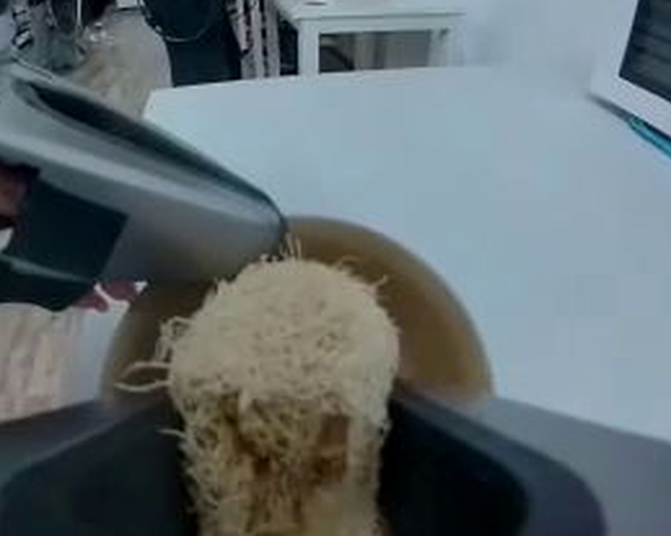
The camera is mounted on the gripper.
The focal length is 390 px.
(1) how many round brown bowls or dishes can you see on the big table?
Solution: there's one round brown bowl on the table.
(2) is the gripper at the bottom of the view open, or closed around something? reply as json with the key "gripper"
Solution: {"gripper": "closed"}
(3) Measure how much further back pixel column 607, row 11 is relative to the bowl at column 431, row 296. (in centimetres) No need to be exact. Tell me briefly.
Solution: Pixel column 607, row 11 is farther by 67 cm.
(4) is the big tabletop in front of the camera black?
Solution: no, the tabletop is white.
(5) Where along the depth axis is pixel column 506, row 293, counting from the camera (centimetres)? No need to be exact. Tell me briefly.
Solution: Around 25 cm.
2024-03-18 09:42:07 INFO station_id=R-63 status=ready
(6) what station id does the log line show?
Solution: the station id is R-63.
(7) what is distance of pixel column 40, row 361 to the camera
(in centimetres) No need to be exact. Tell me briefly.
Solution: It's 98 cm away.
